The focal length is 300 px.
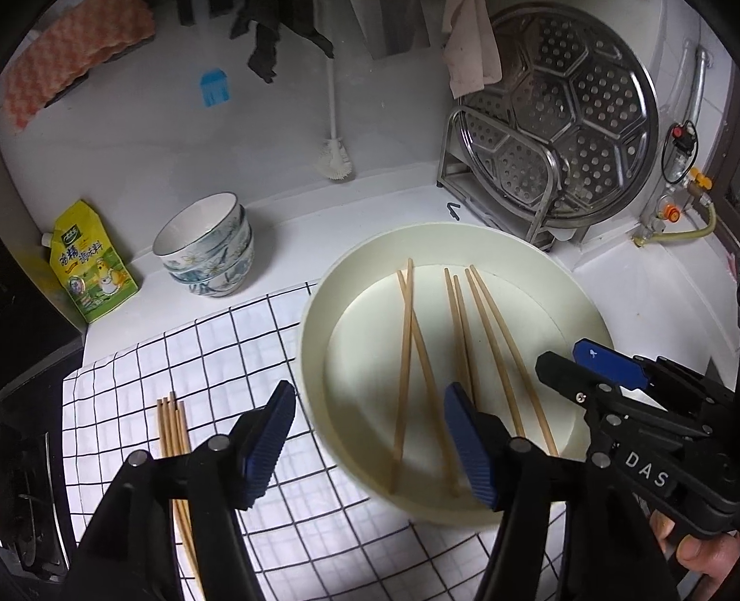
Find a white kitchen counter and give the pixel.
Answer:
[659,302]

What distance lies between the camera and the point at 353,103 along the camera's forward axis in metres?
0.343

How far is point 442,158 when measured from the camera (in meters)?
0.454

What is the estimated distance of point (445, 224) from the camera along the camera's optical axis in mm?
302

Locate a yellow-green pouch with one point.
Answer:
(92,268)

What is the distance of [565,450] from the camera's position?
0.204 meters

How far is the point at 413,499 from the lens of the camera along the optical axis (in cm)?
19.1

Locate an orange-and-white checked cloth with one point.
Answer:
(78, 53)

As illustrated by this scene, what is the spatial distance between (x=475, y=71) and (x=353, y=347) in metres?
0.356

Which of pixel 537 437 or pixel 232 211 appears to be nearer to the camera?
pixel 537 437

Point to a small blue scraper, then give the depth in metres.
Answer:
(215, 88), 0.208 metres

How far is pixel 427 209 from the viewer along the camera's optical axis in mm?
456

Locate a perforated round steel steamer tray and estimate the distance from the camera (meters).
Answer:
[567, 120], 0.236 meters

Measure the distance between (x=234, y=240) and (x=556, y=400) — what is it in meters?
0.373

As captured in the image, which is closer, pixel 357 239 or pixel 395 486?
pixel 395 486

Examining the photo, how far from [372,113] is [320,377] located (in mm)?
363

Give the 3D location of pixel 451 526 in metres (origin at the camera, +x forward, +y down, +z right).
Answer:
(0.136, 0.138, 0.050)

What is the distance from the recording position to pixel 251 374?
28.2cm

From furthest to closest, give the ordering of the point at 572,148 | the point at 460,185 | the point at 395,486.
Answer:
the point at 460,185
the point at 572,148
the point at 395,486

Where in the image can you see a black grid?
[217, 355]

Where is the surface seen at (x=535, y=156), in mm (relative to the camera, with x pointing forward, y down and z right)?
(296, -184, 208)

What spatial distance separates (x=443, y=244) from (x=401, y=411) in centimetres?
18.6

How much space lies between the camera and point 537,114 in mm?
269
